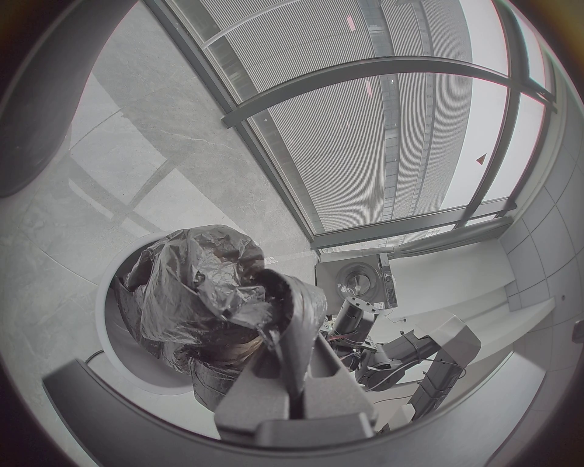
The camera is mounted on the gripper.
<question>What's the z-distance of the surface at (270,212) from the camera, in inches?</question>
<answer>The camera is 36.1 in from the surface at (270,212).</answer>
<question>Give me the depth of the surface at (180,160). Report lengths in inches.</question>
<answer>Approximately 16.1 in.</answer>
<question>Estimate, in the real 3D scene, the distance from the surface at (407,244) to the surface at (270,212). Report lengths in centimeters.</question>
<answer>I get 161.2 cm.</answer>
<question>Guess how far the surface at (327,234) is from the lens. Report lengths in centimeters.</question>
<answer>Close to 158.6 cm.</answer>
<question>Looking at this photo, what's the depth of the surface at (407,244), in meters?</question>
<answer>I'd say 1.563 m.</answer>
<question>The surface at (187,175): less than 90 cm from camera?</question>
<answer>yep</answer>
